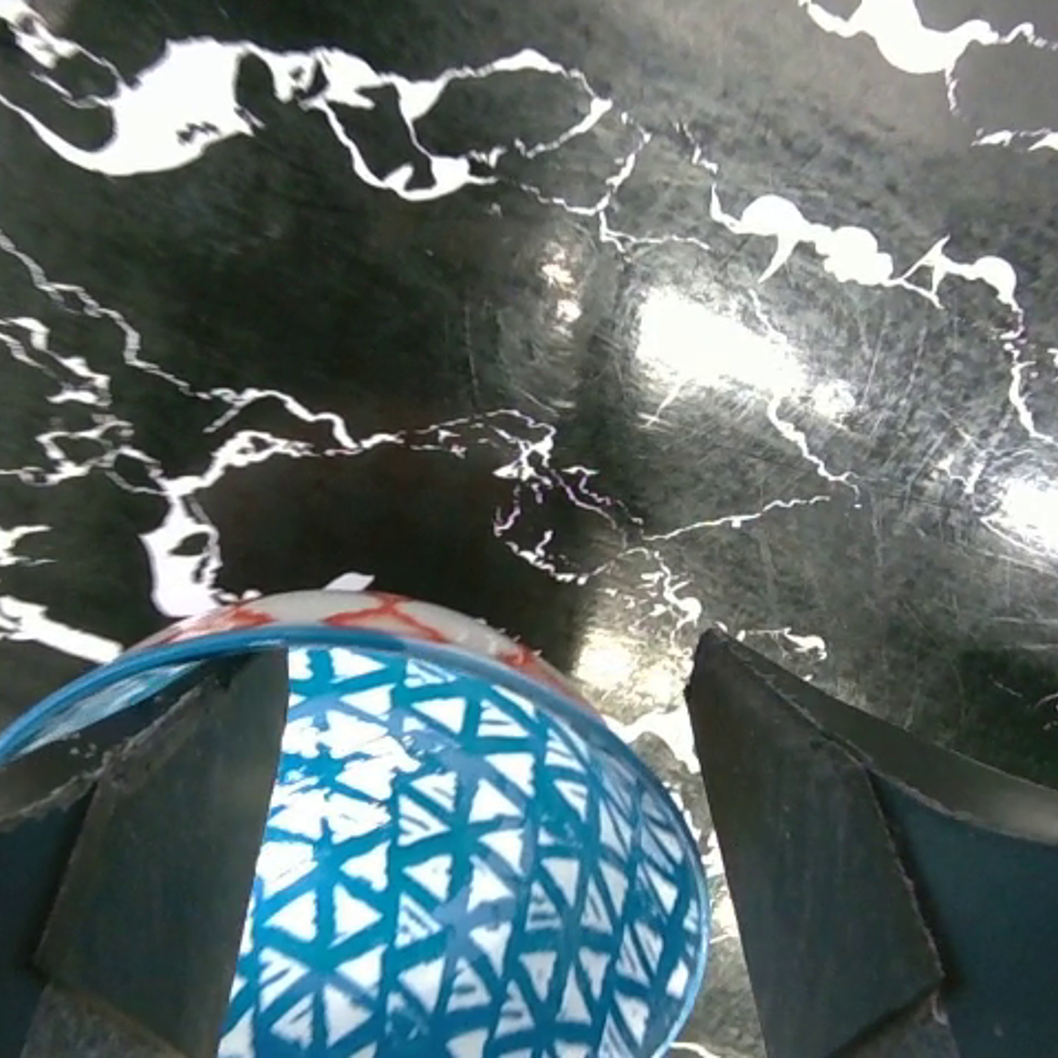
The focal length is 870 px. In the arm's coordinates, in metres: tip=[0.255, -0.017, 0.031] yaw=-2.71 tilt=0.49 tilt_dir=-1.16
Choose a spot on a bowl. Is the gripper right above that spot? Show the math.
Bowl: at (439, 882)
Going straight down, the gripper lands at: (481, 633)
Gap right in the picture: about -0.010 m
Gap up in the picture: about -0.068 m
Picture right, in the arm's axes = (cos(yaw), sin(yaw)) = (cos(-2.71), sin(-2.71)) = (-0.908, -0.418)
Picture up, in the arm's axes = (-sin(yaw), cos(yaw)) = (0.418, -0.908)
Move = gap right * picture right + gap up * picture up = -0.010 * (-0.908, -0.418) + (-0.068) * (0.418, -0.908) = (-0.019, 0.066) m
New position = tip + move = (0.255, -0.017) + (-0.019, 0.066) = (0.236, 0.049) m
Distance to move = sqrt((-0.019)^2 + 0.066^2) = 0.069 m
Lined up (within 0.02 m)? 0.069 >= 0.02, so no
